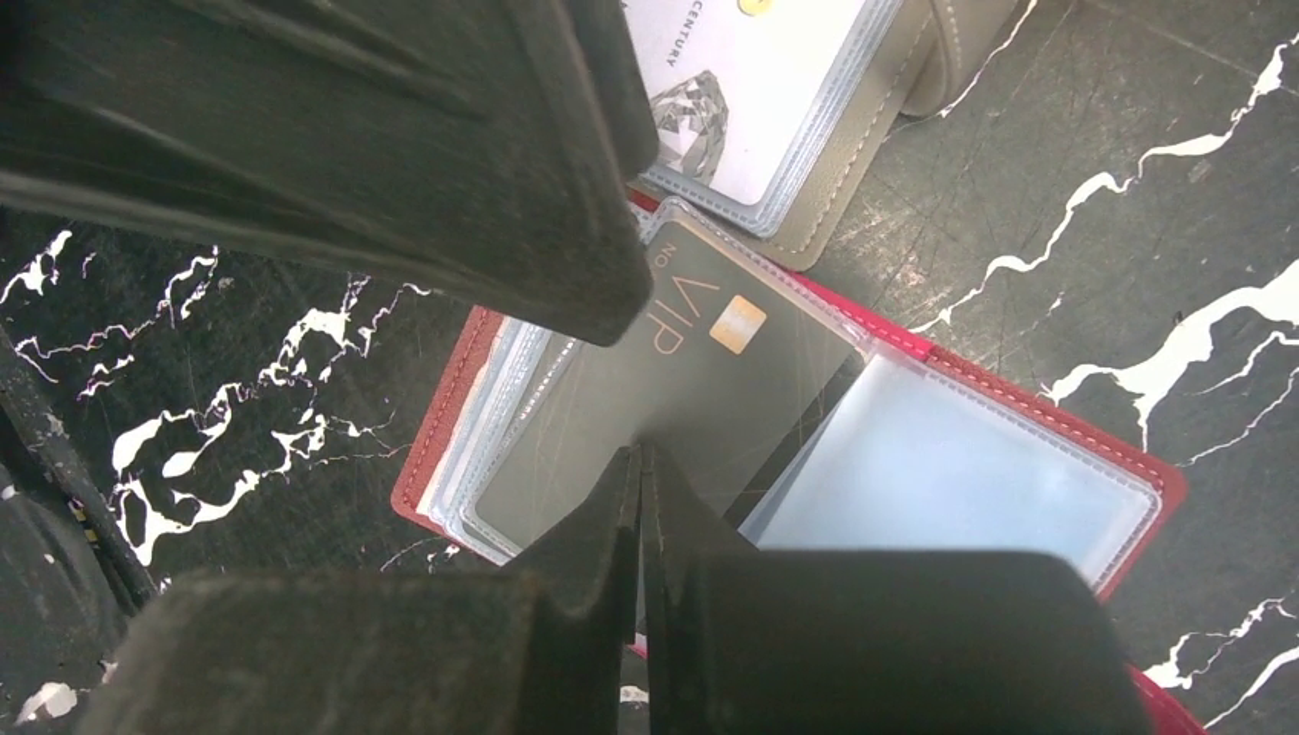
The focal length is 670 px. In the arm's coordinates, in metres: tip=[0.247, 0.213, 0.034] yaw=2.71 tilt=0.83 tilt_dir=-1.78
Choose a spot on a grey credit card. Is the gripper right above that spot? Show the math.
Grey credit card: pixel (732, 363)
Where the gripper would land: (638, 437)
Offset right in the image ~ 0.025 m
Offset up in the image ~ 0.019 m
Image right, in the arm's axes = (cos(yaw), sin(yaw)) = (cos(2.71), sin(2.71)) = (-0.908, 0.418)
Image up, in the arm's axes = (-sin(yaw), cos(yaw)) = (-0.418, -0.908)
Move = offset right * image right + offset up * image up = 0.025 * (-0.908, 0.418) + 0.019 * (-0.418, -0.908) = (-0.031, -0.007) m
Goal = tip + move = (0.247, 0.213) + (-0.031, -0.007) = (0.216, 0.206) m
Length of the move = sqrt((-0.031)**2 + (-0.007)**2) = 0.032 m
Lined up (within 0.02 m)? 0.032 >= 0.02, so no
